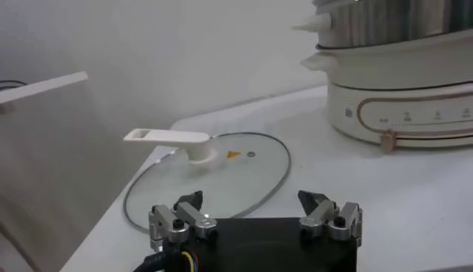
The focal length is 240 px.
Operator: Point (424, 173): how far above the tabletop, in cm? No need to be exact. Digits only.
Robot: 0
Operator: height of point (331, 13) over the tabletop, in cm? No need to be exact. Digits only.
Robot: 20
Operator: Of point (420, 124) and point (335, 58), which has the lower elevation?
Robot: point (420, 124)
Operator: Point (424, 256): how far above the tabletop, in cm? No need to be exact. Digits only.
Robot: 0
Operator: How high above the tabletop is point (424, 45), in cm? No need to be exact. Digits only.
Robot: 14
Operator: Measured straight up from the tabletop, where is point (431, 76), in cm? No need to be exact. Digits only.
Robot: 11
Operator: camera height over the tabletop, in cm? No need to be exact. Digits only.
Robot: 21
